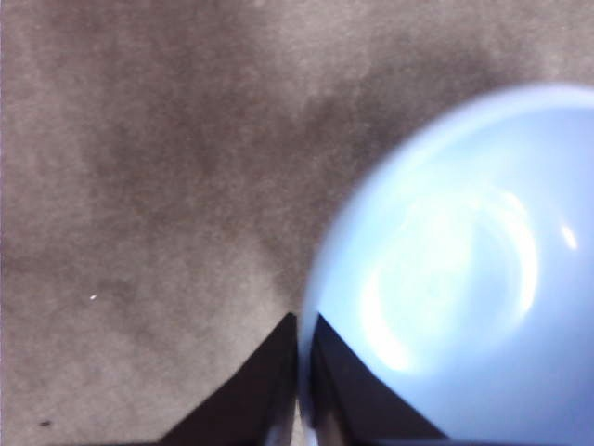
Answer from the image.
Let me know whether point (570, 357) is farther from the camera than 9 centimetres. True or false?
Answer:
true
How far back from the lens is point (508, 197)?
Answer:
Roughly 14.4 centimetres from the viewpoint.
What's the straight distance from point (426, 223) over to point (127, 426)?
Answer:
They're about 12.9 centimetres apart.
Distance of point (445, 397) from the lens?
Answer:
14.9 centimetres.
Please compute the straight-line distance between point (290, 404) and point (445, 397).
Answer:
Looks like 7.2 centimetres.
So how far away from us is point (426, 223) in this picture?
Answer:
14.5 centimetres or so.
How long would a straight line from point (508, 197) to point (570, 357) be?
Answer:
6.0 centimetres or so.
